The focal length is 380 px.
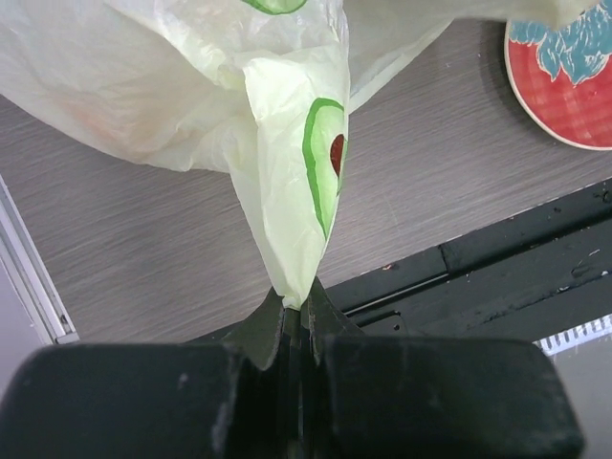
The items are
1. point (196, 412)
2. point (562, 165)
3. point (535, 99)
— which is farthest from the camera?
point (562, 165)

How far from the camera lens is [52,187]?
0.380 meters

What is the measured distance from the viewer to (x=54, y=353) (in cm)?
3.4

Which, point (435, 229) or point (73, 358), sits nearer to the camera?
point (73, 358)

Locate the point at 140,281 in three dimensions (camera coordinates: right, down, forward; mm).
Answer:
(-176, 53, 395)

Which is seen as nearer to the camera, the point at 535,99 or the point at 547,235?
the point at 535,99

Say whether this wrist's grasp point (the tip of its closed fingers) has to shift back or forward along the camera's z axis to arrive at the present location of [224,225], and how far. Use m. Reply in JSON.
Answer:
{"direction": "forward", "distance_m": 0.243}

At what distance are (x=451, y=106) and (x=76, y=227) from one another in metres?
0.409

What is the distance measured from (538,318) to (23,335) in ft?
1.899

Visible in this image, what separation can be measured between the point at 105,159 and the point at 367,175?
0.883 ft

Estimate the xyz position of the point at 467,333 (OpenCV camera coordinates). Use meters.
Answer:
(0.178, 0.113, 0.415)

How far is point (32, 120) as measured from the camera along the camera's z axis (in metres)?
0.372

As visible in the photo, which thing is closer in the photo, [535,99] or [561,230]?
[535,99]

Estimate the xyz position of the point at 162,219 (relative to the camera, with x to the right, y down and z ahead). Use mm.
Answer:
(-150, -13, 389)

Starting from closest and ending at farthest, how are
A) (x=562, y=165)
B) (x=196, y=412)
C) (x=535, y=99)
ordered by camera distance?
1. (x=196, y=412)
2. (x=535, y=99)
3. (x=562, y=165)

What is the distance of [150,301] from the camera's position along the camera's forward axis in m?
0.398

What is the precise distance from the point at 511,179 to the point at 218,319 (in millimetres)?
349

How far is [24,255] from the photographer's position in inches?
15.76

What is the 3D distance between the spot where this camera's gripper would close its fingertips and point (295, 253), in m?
0.031

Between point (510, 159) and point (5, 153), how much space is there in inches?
20.53

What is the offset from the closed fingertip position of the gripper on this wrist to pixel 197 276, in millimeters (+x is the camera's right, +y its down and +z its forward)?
(-112, 30, 248)

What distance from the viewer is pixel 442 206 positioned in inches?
15.75

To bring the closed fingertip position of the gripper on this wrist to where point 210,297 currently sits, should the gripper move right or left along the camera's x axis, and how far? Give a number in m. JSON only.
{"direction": "left", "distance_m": 0.099}

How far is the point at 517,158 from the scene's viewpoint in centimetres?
39.7

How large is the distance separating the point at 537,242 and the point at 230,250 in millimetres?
344

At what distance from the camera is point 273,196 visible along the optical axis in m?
0.122

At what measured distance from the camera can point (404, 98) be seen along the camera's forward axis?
38.5cm
